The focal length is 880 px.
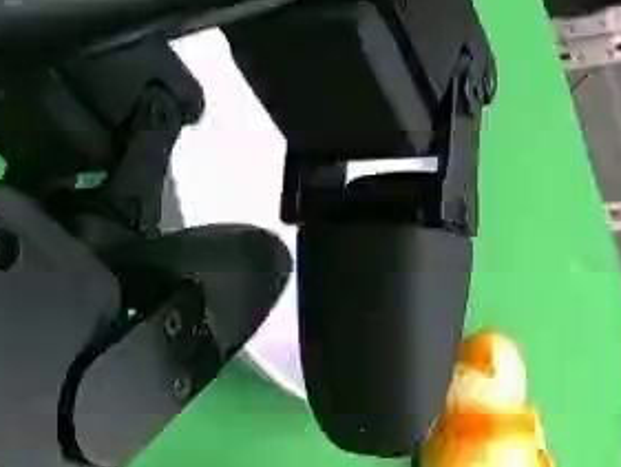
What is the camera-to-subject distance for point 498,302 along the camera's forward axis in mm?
474

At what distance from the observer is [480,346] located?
1.291ft

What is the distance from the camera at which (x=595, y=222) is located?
2.218ft

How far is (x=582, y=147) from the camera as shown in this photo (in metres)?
0.665

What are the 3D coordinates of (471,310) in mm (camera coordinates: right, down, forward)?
(82, 39, 437)

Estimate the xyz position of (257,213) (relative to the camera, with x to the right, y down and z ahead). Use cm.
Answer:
(-1.7, -0.7, 28.4)

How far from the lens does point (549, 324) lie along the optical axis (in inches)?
21.49

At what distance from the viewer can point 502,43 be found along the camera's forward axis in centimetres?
51.7

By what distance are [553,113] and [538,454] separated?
11.85 inches

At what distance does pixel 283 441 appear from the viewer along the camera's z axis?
0.290 meters

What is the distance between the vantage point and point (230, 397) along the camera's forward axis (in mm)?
269

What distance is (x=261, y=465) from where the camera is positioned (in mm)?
279

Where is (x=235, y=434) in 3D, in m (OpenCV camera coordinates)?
(-0.022, 0.061, 0.270)
